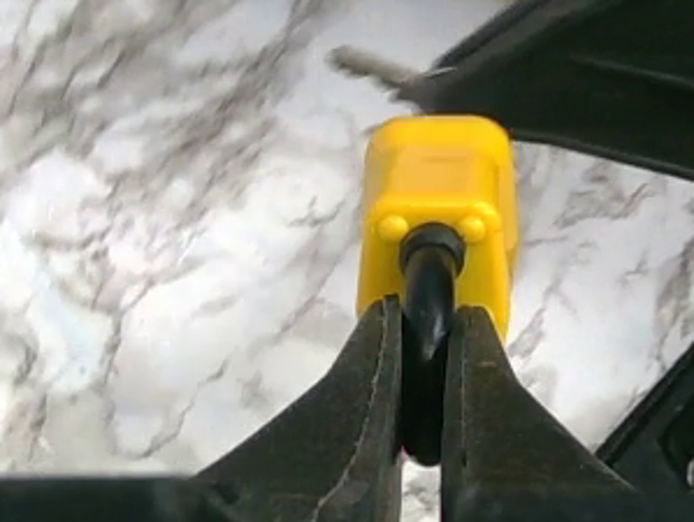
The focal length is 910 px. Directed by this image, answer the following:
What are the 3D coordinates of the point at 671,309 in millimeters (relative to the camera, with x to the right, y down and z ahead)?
(204, 31, 552)

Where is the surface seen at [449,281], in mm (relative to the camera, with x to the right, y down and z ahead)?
(16, 3, 141)

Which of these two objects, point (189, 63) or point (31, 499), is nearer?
point (31, 499)

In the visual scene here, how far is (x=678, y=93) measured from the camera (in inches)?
7.66

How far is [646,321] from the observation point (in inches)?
21.28

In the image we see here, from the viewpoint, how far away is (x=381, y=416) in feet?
0.32

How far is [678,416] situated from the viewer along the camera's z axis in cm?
52.7

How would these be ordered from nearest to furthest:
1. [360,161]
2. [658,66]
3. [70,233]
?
[658,66] < [70,233] < [360,161]

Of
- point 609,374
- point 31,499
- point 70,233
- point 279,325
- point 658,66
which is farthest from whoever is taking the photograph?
point 609,374

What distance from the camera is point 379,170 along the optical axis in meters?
0.16

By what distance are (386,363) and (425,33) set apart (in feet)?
1.37

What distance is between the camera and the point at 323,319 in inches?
17.36

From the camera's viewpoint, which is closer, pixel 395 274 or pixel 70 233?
pixel 395 274

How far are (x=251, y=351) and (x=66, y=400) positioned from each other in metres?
0.08

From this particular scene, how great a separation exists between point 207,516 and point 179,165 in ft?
1.30

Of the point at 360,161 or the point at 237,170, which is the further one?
the point at 360,161

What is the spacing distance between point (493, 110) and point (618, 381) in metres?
0.35

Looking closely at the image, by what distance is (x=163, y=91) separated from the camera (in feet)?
1.41

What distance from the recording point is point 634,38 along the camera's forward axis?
18.8 centimetres

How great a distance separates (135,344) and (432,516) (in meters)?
0.34

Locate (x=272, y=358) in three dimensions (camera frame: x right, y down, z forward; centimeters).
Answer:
(-3.2, 4.4, 42.5)

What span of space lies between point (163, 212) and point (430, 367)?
12.32 inches

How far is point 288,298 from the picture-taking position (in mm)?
436
